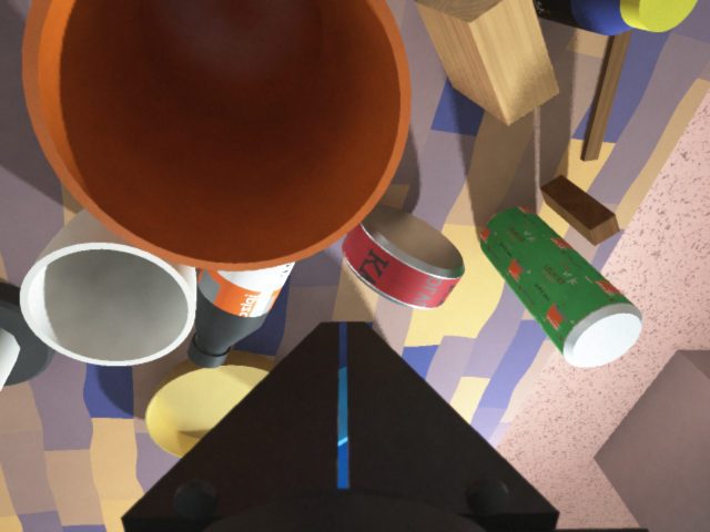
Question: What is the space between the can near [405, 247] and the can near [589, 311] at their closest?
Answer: 3.6 cm

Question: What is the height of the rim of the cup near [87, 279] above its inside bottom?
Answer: 9.7 cm

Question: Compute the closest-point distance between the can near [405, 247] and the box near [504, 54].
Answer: 9.3 cm

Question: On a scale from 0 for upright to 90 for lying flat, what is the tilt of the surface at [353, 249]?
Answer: 11°

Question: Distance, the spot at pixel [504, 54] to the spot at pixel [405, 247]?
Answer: 12.3 cm

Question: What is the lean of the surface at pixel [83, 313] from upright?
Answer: 6°

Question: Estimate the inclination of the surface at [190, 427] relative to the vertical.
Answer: 90°

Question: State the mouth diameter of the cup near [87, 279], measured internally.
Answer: 7.5 cm

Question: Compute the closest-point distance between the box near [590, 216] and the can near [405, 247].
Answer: 8.6 cm

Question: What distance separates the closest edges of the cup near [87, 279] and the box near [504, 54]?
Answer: 18.5 cm

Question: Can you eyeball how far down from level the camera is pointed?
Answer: 53°

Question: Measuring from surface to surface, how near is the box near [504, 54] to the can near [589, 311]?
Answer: 11.2 cm

